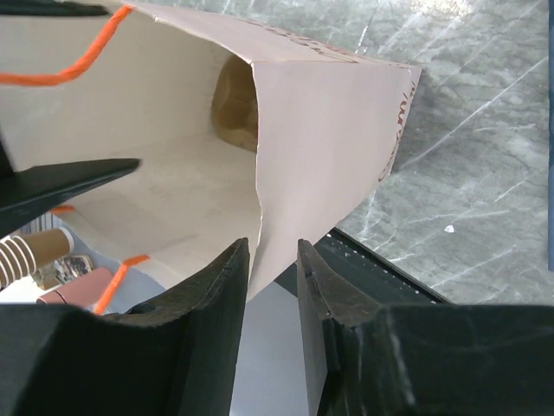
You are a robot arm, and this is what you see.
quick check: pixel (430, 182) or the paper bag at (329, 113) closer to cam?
The paper bag at (329, 113) is in front.

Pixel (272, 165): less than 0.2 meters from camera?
yes

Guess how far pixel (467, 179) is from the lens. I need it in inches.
I'd estimate 13.1 inches.

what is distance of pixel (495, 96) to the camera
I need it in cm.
It's about 30.0 centimeters away.

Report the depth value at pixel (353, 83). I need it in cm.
Estimated at 18.2 centimeters.

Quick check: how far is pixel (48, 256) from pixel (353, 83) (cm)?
They're about 79.8 centimeters apart.

